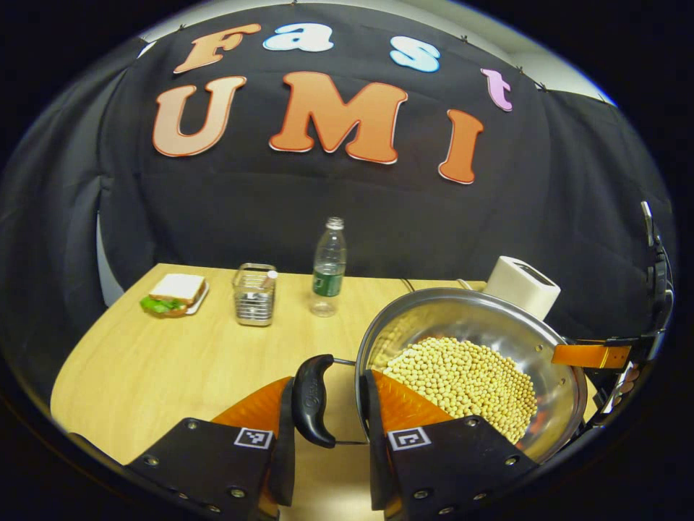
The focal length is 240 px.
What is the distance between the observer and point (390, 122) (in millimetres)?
568

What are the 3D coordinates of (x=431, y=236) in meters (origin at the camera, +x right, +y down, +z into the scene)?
(0.294, -0.095, 0.757)

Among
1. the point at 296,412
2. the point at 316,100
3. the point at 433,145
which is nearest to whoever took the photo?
the point at 296,412

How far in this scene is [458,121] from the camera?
1.795 ft

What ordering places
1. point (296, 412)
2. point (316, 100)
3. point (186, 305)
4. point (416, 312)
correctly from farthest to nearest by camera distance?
point (316, 100)
point (186, 305)
point (416, 312)
point (296, 412)

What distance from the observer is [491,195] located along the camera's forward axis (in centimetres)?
68.1

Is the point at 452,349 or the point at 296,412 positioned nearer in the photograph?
the point at 296,412

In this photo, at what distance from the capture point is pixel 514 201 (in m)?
0.667

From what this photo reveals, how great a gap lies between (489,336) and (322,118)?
0.690 meters

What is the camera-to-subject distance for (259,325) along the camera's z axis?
42.2 centimetres

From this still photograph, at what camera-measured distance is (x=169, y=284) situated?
40.6 cm

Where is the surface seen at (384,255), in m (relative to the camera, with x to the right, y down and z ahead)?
(0.130, -0.018, 0.779)

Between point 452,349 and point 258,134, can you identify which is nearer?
point 452,349

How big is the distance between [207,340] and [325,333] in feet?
0.767

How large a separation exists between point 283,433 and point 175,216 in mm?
807

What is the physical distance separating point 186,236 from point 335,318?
23.55 inches

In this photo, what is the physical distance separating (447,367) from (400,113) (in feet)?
2.335

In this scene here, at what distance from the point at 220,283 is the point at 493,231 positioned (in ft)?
3.111

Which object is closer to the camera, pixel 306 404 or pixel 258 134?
pixel 306 404

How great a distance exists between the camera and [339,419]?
9.64 inches

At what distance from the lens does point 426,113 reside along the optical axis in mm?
543

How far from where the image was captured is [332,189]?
0.656m

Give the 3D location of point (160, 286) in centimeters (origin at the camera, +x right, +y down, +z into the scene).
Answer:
(-41.1, 6.5, 38.8)
